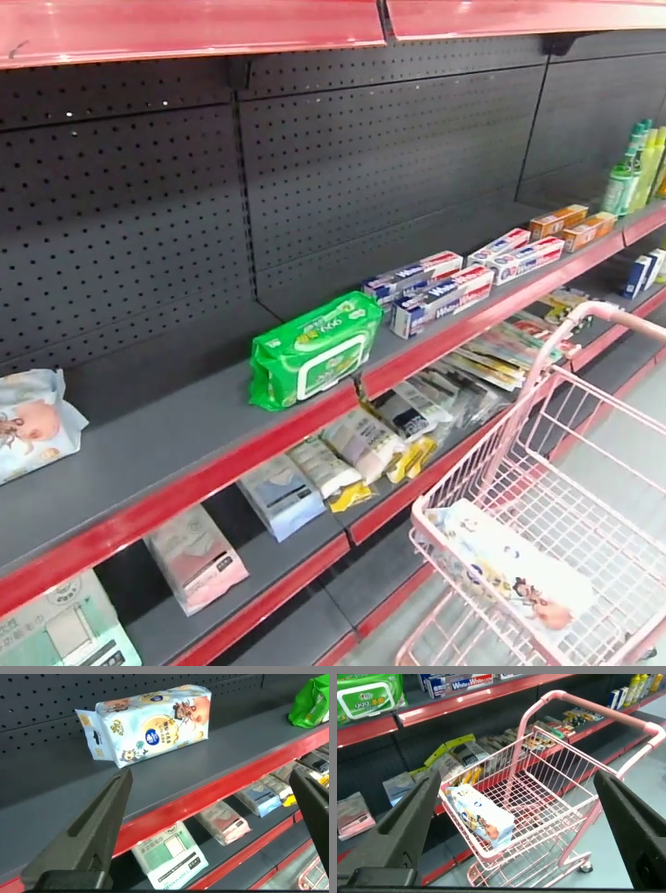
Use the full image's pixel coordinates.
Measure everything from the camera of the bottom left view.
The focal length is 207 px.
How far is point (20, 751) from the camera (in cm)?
46.2
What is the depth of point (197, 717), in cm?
42.1
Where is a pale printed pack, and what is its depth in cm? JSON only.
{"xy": [150, 724], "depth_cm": 38.4}
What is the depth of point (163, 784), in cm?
37.1
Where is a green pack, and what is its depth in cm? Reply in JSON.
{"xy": [325, 696], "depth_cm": 45.0}
